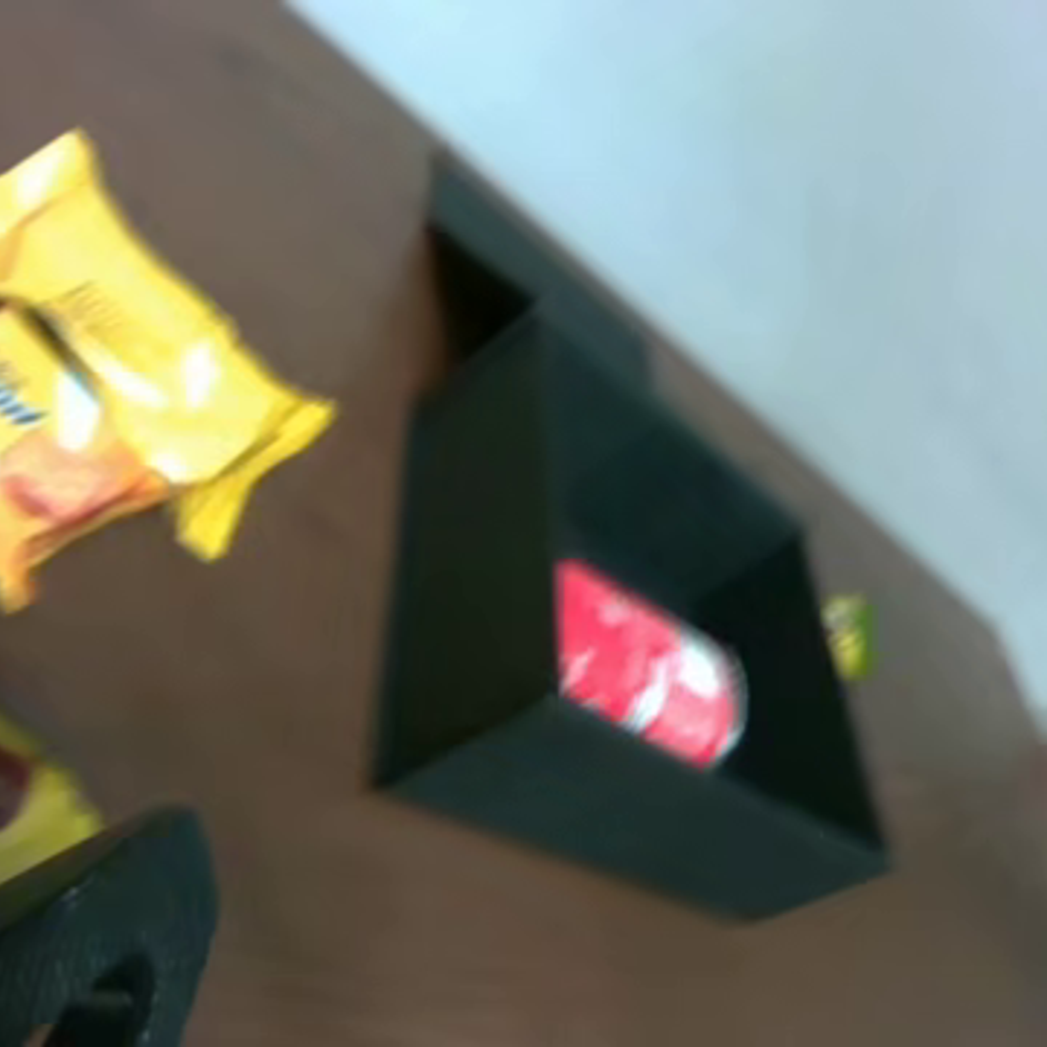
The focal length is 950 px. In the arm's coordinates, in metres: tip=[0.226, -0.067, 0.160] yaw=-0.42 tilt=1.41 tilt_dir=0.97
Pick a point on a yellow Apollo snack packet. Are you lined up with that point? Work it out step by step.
Yellow Apollo snack packet: at (30, 242)
Spot straight below the gripper: below the picture
Offset right in the picture ≈ -0.096 m
Offset up in the picture ≈ 0.198 m
Picture right, in the arm's axes = (cos(yaw), sin(yaw)) = (cos(-0.42), sin(-0.42)) = (0.913, -0.408)
Picture up, in the arm's axes = (-sin(yaw), cos(yaw)) = (0.408, 0.913)
Move = offset right × picture right + offset up × picture up = -0.096 × (0.913, -0.408) + 0.198 × (0.408, 0.913) = (-0.007, 0.220) m
Target = tip + move = (0.226, -0.067) + (-0.007, 0.220) = (0.219, 0.153) m
Distance to move = √((-0.007)² + 0.220²) = 0.220 m
Lined up (within 0.02 m)? 0.220 ≥ 0.02, so no
